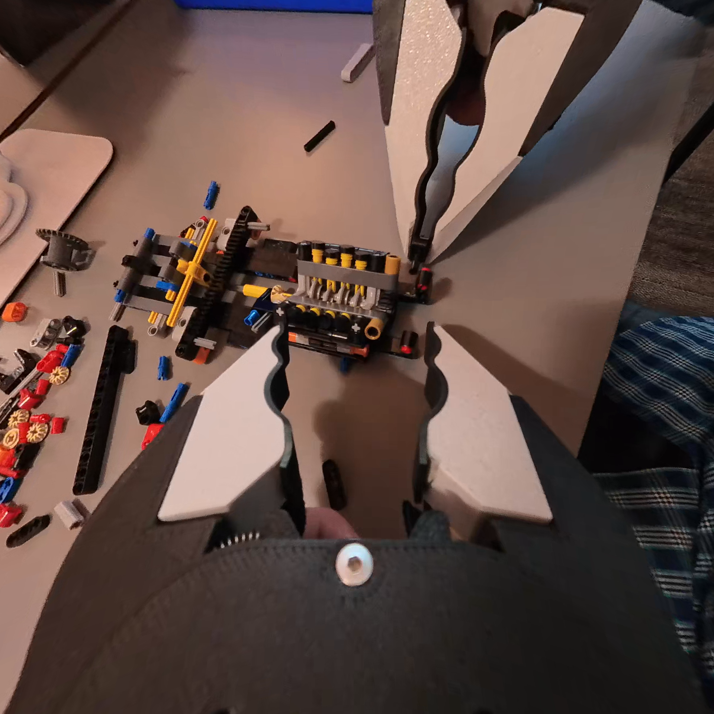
* **distance to the lego chassis located at column 270, row 286 minus distance to the short black beam located at column 334, row 483:** 51 millimetres
* **the short black beam located at column 334, row 483 distance from the long black beam located at column 102, row 409:** 150 millimetres
* **real distance the lego chassis located at column 270, row 286 to the black toothed rack located at column 226, row 278:** 27 millimetres
* **the black toothed rack located at column 226, row 278 distance to camera:** 184 millimetres
* **measured depth of the long black beam located at column 102, row 409:** 181 millimetres
* **larger camera distance the black axle located at column 319, row 135 or the plain grey-brown worktop located at column 270, row 96:** the plain grey-brown worktop
* **front-most of pixel column 222, row 138, pixel column 475, row 55:** pixel column 475, row 55
